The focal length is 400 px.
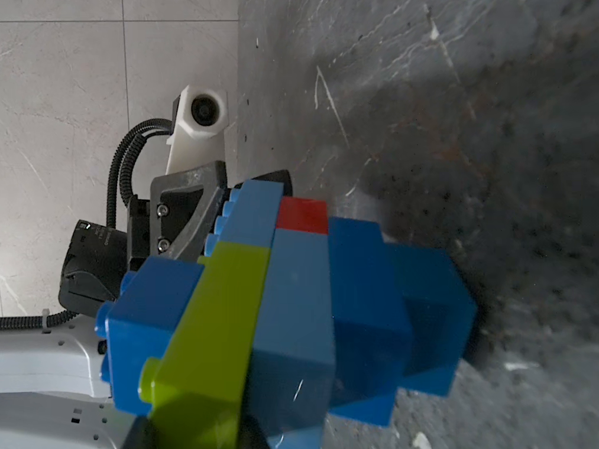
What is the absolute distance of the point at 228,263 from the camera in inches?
4.35

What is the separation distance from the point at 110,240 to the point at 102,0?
0.428m

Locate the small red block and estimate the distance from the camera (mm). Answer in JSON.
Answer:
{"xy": [302, 214], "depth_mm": 141}

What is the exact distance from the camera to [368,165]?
203 millimetres

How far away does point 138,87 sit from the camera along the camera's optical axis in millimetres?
582

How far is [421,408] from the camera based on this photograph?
0.563ft

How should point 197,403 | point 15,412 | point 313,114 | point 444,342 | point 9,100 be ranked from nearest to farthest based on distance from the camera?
point 197,403, point 444,342, point 313,114, point 15,412, point 9,100

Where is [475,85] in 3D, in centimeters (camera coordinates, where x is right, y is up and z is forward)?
(5.1, 4.0, 13.5)

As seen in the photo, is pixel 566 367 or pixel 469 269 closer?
pixel 566 367

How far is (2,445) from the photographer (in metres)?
0.327

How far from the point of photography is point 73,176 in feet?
1.901

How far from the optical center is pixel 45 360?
0.303 meters

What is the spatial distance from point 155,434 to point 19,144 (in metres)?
0.640

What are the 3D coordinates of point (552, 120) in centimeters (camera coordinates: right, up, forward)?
(5.8, 2.4, 11.3)

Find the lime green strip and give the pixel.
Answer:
(207, 335)

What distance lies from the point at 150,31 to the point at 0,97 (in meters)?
0.254

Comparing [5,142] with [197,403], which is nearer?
[197,403]

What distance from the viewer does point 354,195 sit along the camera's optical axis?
218 mm

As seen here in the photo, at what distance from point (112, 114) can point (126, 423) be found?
42.2 centimetres
